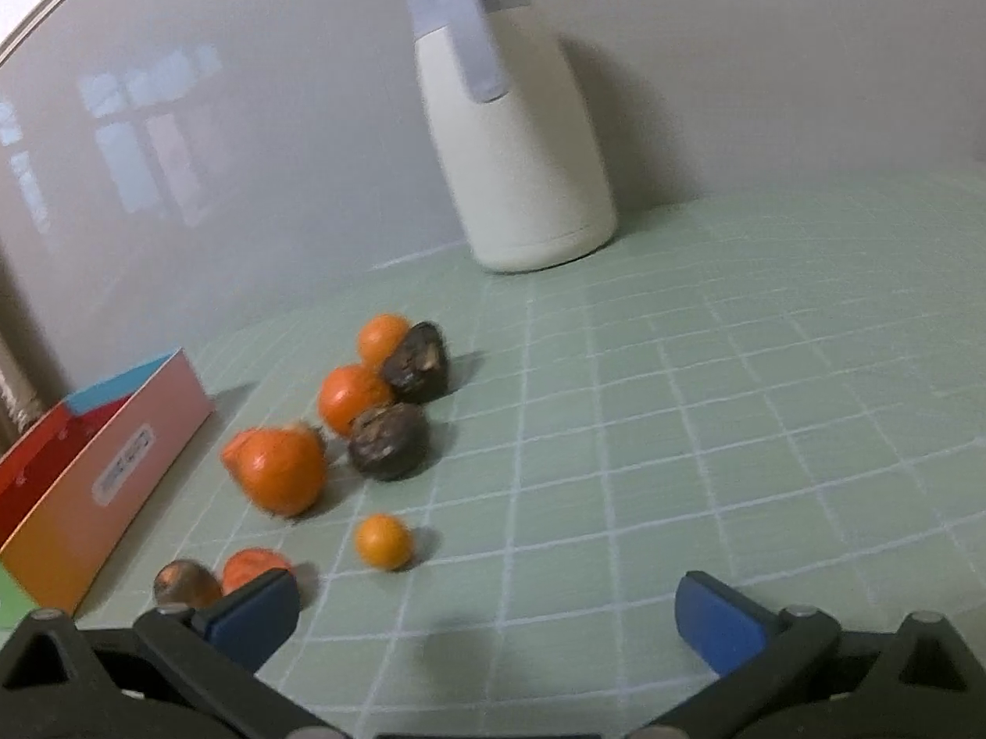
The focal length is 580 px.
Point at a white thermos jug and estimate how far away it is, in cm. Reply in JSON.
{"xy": [540, 176], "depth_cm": 40.6}
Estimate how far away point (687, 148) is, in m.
0.486
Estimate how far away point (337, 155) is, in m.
0.532
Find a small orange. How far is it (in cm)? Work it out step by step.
Position in the image: (384, 540)
Endpoints: (384, 514), (384, 569)
Span in the image = 569 - 514 = 55 px
Actual span ≈ 2.1 cm
Depth = focal length × actual span / span in the image = 580 × 2.1 / 55 = 22.1 cm
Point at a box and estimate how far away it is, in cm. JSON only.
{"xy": [36, 529], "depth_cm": 24.2}
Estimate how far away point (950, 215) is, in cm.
32.6
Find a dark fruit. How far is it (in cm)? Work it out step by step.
Position in the image: (387, 444)
Endpoints: (347, 450), (429, 434)
Span in the image = √((429 - 347)² + (450 - 434)²) = 84 px
Actual span ≈ 4.0 cm
Depth = focal length × actual span / span in the image = 580 × 4.0 / 84 = 27.6 cm
